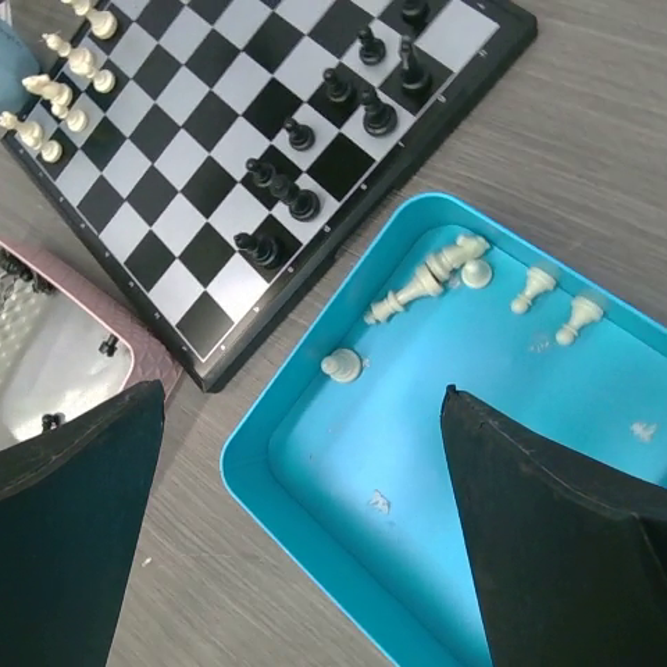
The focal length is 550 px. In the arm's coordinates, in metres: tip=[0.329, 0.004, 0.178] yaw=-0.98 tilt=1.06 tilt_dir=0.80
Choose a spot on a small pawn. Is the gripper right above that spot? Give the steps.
Small pawn: at (341, 364)
Where the gripper would land: (408, 408)
Offset right in the image ≈ -0.032 m
Offset up in the image ≈ 0.023 m
Image right, in the arm's axes = (cos(yaw), sin(yaw)) = (cos(-0.98), sin(-0.98)) = (0.557, -0.830)
Image up, in the arm's axes = (-sin(yaw), cos(yaw)) = (0.830, 0.557)
Move = offset right × image right + offset up × image up = -0.032 × (0.557, -0.830) + 0.023 × (0.830, 0.557) = (0.001, 0.039) m
Target = tip + move = (0.329, 0.004) + (0.001, 0.039) = (0.330, 0.043) m
Length of the move = √(0.001² + 0.039²) = 0.039 m
Lined up (within 0.02 m)? 0.039 ≥ 0.02, so no
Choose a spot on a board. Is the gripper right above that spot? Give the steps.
Board: at (152, 186)
Where the gripper would land: (408, 408)
Offset right in the image ≈ -0.168 m
Offset up in the image ≈ 0.146 m
Image right, in the arm's axes = (cos(yaw), sin(yaw)) = (cos(-0.98), sin(-0.98)) = (0.557, -0.830)
Image up, in the arm's axes = (-sin(yaw), cos(yaw)) = (0.830, 0.557)
Move = offset right × image right + offset up × image up = -0.168 × (0.557, -0.830) + 0.146 × (0.830, 0.557) = (0.028, 0.221) m
Target = tip + move = (0.329, 0.004) + (0.028, 0.221) = (0.357, 0.225) m
Length of the move = √(0.028² + 0.221²) = 0.223 m
Lined up (within 0.02 m)? 0.223 ≥ 0.02, so no
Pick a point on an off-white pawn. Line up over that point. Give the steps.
Off-white pawn: at (106, 31)
Where the gripper would land: (408, 408)
Offset right in the image ≈ -0.210 m
Offset up in the image ≈ 0.270 m
Image right, in the arm's axes = (cos(yaw), sin(yaw)) = (cos(-0.98), sin(-0.98)) = (0.557, -0.830)
Image up, in the arm's axes = (-sin(yaw), cos(yaw)) = (0.830, 0.557)
Move = offset right × image right + offset up × image up = -0.210 × (0.557, -0.830) + 0.270 × (0.830, 0.557) = (0.107, 0.325) m
Target = tip + move = (0.329, 0.004) + (0.107, 0.325) = (0.436, 0.329) m
Length of the move = √(0.107² + 0.325²) = 0.342 m
Lined up to begin with (within 0.02 m)? 0.342 ≥ 0.02, so no
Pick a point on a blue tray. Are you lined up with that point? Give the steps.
Blue tray: at (338, 466)
Where the gripper would land: (408, 408)
Offset right in the image ≈ -0.041 m
Offset up in the image ≈ -0.034 m
Image right, in the arm's axes = (cos(yaw), sin(yaw)) = (cos(-0.98), sin(-0.98)) = (0.557, -0.830)
Image up, in the arm's axes = (-sin(yaw), cos(yaw)) = (0.830, 0.557)
Move = offset right × image right + offset up × image up = -0.041 × (0.557, -0.830) + (-0.034) × (0.830, 0.557) = (-0.051, 0.015) m
Target = tip + move = (0.329, 0.004) + (-0.051, 0.015) = (0.278, 0.019) m
Length of the move = √((-0.051)² + 0.015²) = 0.053 m
Lined up (within 0.02 m)? 0.053 ≥ 0.02, so no
